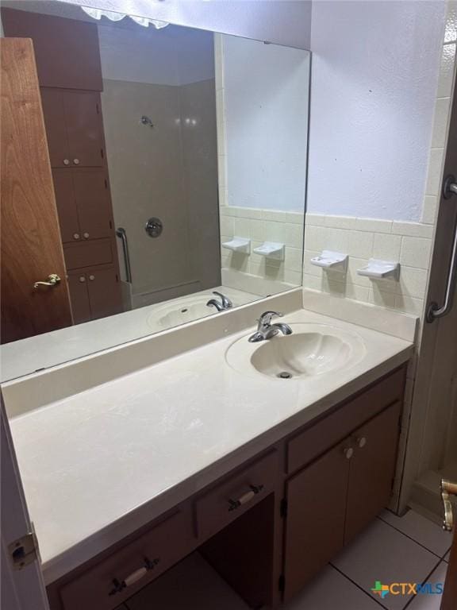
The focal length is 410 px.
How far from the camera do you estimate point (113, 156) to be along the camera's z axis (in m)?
1.24

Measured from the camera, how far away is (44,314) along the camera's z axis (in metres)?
1.17

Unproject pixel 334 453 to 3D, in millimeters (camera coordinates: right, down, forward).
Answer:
(329, 463, 1279)

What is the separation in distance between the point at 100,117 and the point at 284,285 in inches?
38.8

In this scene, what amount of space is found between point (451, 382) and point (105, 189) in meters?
1.58

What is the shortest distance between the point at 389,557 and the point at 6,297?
1.60 metres

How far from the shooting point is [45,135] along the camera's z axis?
3.57 feet

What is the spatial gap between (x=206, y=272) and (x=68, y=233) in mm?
576

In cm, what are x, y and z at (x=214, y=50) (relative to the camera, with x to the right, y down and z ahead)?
(-5, -89, 143)

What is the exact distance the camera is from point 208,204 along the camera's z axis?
5.23 ft

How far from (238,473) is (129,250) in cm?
76

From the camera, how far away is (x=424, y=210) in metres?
1.36

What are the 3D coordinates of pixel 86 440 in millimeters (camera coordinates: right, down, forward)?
(-340, 323, 983)

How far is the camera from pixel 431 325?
1.48 metres

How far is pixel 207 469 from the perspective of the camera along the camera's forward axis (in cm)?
88

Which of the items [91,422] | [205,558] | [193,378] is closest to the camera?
[91,422]

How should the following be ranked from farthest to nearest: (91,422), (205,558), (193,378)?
(205,558), (193,378), (91,422)

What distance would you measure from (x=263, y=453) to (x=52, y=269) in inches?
30.2

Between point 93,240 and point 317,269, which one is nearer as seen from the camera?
point 93,240

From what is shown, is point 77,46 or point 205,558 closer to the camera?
point 77,46

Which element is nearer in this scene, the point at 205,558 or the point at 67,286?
the point at 67,286

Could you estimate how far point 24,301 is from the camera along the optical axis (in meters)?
1.13

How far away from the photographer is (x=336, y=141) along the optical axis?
156cm
